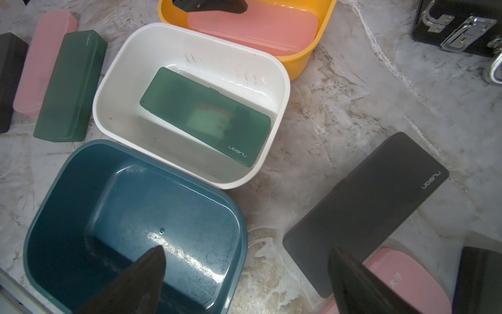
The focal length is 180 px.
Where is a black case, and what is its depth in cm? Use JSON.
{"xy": [372, 201], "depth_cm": 20.4}
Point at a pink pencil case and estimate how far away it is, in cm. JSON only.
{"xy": [56, 22], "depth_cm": 35.7}
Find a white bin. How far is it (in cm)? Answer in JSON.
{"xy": [234, 69], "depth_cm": 25.9}
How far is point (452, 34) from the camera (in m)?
0.23
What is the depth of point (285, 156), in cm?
25.1
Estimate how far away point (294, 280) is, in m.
0.22
